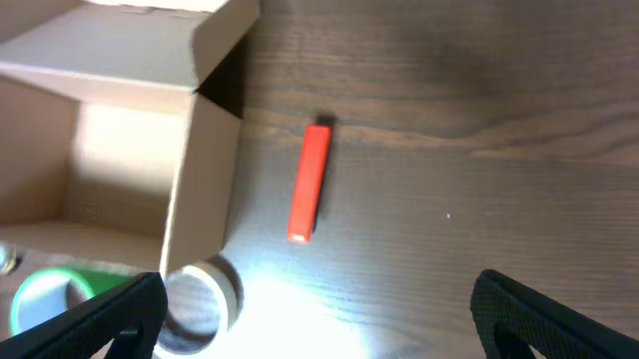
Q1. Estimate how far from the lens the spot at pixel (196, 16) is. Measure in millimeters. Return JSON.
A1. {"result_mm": 329}

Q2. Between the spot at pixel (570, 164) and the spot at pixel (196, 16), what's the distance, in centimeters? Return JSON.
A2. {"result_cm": 38.2}

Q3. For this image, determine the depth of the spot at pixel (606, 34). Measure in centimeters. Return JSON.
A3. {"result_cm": 28.2}

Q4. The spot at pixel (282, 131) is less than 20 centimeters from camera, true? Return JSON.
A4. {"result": false}

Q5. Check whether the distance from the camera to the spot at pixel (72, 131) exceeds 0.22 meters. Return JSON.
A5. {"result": true}

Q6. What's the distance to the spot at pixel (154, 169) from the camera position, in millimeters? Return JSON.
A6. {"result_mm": 332}

